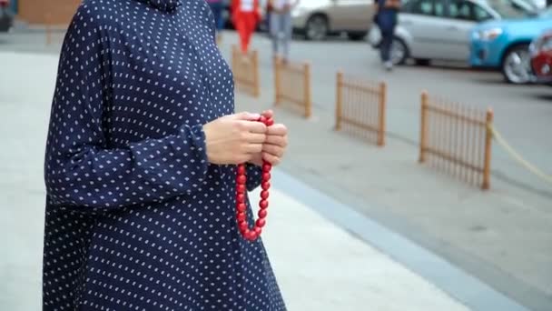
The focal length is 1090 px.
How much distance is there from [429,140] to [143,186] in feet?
28.6

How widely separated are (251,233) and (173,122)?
30cm

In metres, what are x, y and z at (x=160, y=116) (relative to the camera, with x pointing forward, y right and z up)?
(2.29, -0.24, 0.08)

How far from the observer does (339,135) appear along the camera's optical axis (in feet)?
38.9

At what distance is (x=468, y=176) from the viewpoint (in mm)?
9430

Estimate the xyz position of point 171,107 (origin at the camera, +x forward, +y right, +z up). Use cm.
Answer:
(228, -22, 10)

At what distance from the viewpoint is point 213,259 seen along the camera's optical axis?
236 centimetres

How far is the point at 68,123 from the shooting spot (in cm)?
221

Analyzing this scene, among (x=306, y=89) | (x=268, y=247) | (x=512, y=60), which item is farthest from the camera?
(x=512, y=60)

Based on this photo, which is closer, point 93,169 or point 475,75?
point 93,169

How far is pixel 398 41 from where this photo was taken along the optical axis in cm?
2017

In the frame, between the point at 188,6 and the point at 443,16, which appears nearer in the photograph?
the point at 188,6

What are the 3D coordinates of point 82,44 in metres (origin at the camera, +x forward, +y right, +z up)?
(2.22, -0.40, 0.23)

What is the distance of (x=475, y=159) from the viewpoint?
989 centimetres

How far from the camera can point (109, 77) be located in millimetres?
2229

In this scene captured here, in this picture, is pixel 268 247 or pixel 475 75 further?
pixel 475 75

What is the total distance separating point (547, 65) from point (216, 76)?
1325 centimetres

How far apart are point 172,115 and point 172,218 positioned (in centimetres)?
22

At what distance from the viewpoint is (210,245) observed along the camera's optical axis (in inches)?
92.5

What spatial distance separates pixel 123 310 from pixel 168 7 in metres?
0.66

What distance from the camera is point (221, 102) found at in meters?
2.40

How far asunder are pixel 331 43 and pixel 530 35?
29.6 ft

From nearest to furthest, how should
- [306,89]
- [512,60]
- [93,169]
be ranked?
[93,169], [306,89], [512,60]
